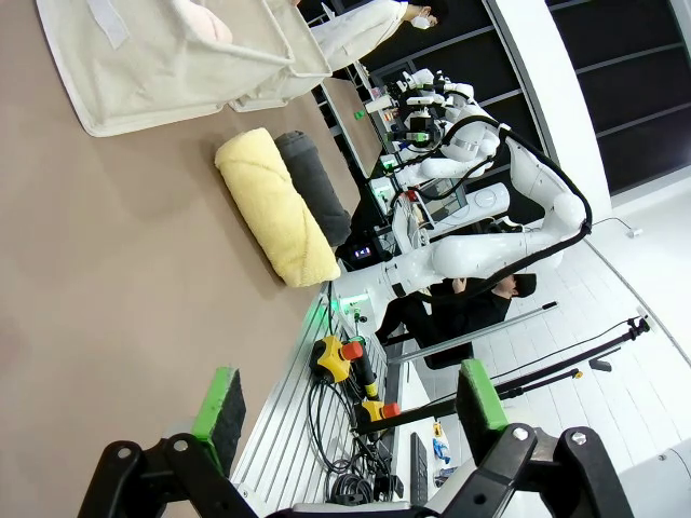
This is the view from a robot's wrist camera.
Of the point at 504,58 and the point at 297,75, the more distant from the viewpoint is the point at 504,58.
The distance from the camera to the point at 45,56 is 0.241 m.
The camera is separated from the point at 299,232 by 0.488 m.
